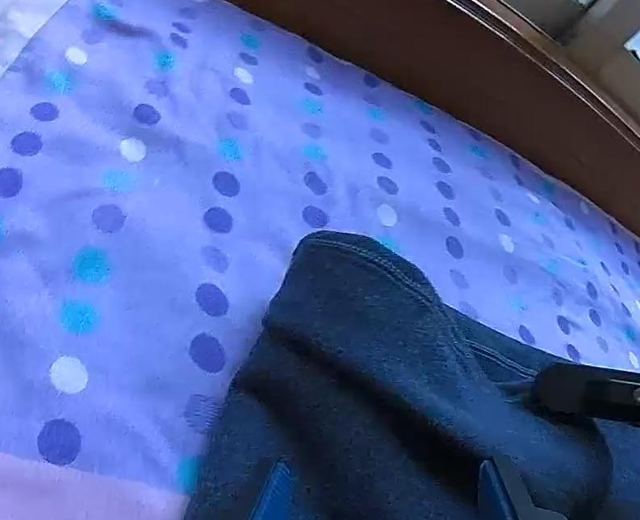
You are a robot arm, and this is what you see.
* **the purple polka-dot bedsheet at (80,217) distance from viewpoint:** 16.0 centimetres
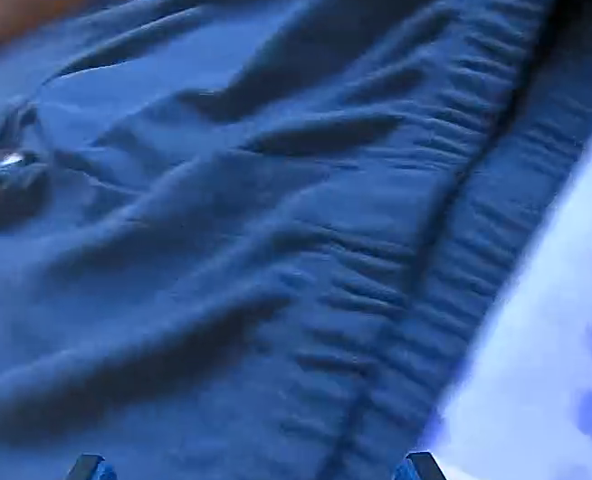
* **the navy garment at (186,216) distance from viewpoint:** 21.6 centimetres
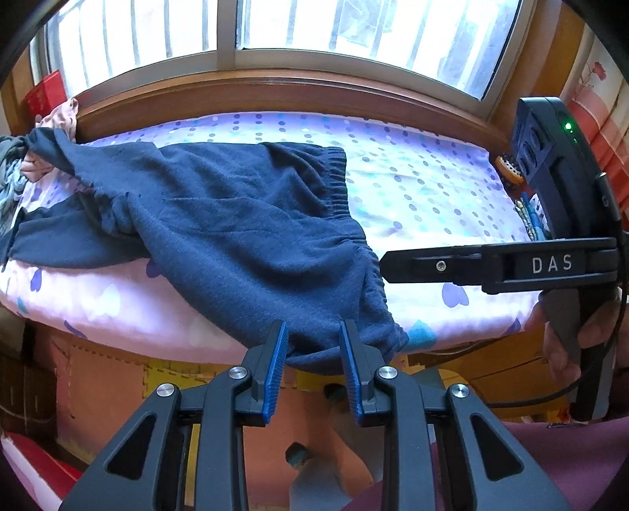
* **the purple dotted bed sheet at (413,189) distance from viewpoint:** 33.6 centimetres
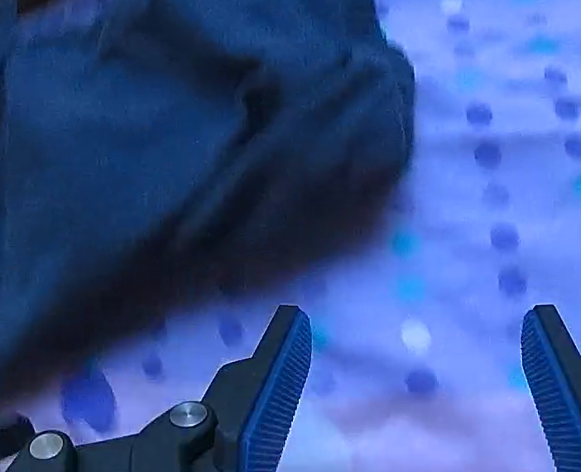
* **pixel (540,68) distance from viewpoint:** 22.3 centimetres
